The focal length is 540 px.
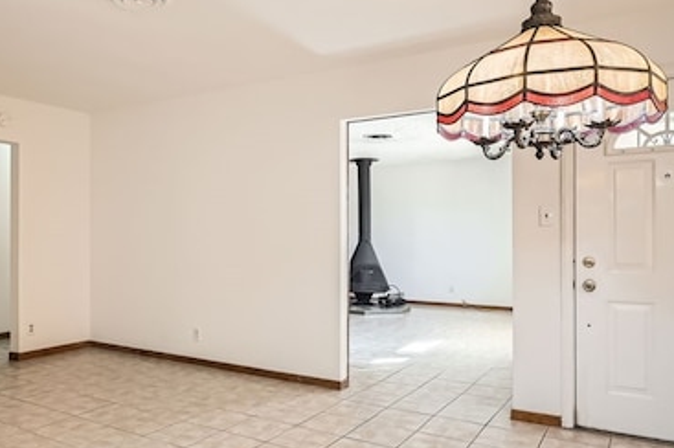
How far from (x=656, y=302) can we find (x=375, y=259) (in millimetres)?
5332

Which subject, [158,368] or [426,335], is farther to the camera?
[426,335]

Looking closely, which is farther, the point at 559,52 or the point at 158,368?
the point at 158,368

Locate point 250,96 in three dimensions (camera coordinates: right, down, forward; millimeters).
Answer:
(-771, -1115, 4649)

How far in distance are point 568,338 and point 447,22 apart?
211cm

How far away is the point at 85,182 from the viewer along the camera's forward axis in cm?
555

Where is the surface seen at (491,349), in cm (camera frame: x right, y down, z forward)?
(158, 131, 579)

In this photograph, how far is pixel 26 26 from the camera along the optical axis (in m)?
3.18

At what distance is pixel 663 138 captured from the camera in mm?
3338

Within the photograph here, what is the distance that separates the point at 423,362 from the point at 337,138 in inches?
92.4

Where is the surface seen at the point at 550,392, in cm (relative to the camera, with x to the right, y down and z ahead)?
(134, 108, 358)

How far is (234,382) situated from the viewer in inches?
172

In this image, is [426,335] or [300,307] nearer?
[300,307]

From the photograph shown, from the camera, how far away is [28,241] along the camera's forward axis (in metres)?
4.96

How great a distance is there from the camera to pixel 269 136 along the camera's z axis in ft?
15.0

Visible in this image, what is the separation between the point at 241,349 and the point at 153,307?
112 centimetres

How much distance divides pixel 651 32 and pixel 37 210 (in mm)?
5191

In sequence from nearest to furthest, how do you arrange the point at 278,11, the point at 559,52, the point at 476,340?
the point at 559,52 → the point at 278,11 → the point at 476,340

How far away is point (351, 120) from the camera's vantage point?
168 inches

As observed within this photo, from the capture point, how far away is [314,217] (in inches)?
173

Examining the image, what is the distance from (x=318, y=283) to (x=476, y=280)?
504 centimetres

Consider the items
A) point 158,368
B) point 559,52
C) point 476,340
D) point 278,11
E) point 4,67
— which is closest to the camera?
point 559,52

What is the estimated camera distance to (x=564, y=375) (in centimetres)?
353
